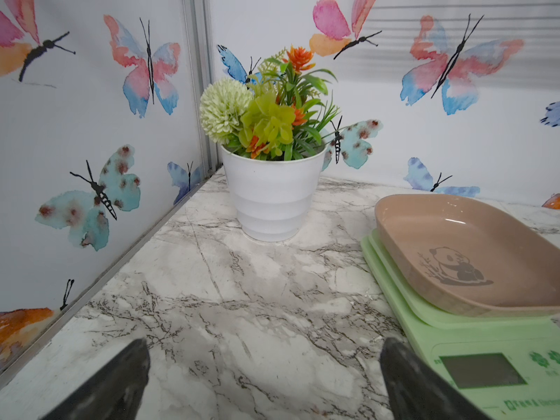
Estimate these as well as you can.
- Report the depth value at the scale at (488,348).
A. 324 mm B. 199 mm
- B.
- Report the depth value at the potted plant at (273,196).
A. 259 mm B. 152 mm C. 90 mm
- A.
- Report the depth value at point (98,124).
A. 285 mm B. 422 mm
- A.
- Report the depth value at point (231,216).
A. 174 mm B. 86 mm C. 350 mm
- C.
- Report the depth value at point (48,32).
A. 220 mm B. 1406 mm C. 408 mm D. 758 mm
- A.
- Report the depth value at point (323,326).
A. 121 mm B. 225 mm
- B.
